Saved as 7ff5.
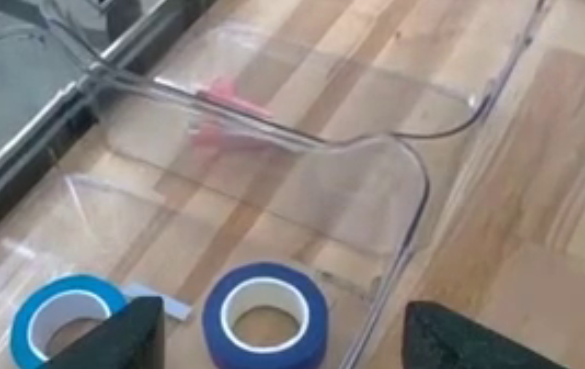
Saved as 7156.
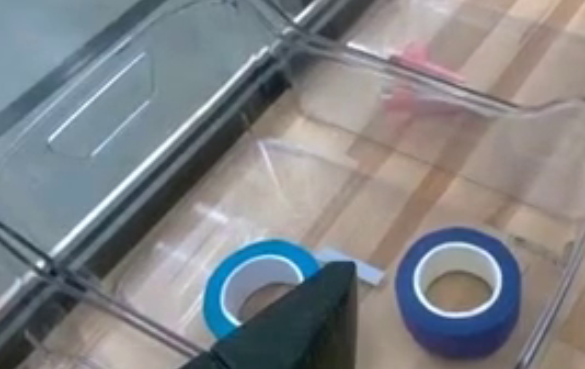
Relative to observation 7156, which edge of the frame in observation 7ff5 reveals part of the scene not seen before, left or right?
Right.
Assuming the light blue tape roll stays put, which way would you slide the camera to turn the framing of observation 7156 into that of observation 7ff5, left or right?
Right.
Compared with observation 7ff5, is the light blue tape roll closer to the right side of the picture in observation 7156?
Yes.
